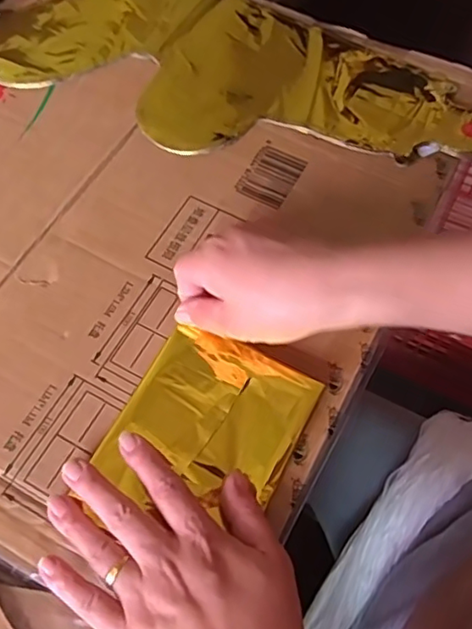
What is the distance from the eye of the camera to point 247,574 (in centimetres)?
30.5

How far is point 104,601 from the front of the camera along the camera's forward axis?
12.02 inches

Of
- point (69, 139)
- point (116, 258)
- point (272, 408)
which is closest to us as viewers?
point (272, 408)

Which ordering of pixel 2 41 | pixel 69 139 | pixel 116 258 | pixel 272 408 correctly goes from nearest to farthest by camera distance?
1. pixel 272 408
2. pixel 116 258
3. pixel 69 139
4. pixel 2 41

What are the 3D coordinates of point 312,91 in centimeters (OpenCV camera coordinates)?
(6.5, -19.2, 50.8)

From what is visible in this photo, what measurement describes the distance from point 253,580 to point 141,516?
6.9 centimetres

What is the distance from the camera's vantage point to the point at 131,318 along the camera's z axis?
1.342 ft

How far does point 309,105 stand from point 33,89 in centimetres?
24.4

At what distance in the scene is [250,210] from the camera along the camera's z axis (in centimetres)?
45.6

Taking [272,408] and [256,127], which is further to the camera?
[256,127]

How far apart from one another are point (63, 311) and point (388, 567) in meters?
0.347

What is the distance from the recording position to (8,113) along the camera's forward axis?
1.666 feet

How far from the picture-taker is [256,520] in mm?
333

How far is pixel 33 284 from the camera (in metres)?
0.418

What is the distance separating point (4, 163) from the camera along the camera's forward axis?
48.2cm

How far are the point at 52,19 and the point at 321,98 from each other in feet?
0.889

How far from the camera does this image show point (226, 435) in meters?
0.367

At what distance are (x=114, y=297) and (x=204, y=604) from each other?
0.209 meters

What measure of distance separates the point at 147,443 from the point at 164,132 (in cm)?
25.9

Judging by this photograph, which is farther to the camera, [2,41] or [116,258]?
[2,41]

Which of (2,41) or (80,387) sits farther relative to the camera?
(2,41)

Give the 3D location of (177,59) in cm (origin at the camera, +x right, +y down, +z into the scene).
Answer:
(-5.3, -23.1, 53.0)

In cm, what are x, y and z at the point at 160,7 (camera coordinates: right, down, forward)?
(-7.4, -29.9, 56.8)
